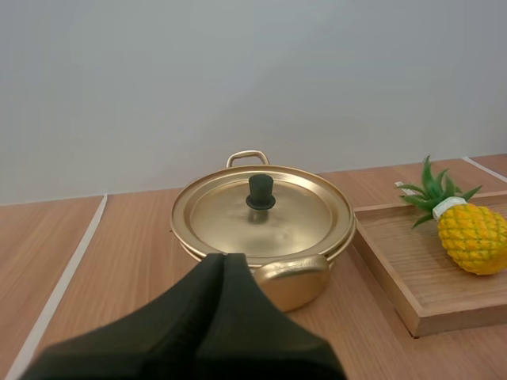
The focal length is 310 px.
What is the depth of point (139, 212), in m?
0.44
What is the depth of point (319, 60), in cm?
43.4
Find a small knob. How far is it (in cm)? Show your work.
Position in the image: (261, 192)
Edges: (260, 173), (260, 209)
Span in pixels = 209 − 173 = 36 px
Physical span ≈ 3.3 cm
Depth = focal length × physical span ÷ span in pixels = 310 × 3.3 ÷ 36 = 28.4 cm
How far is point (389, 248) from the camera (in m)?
0.34
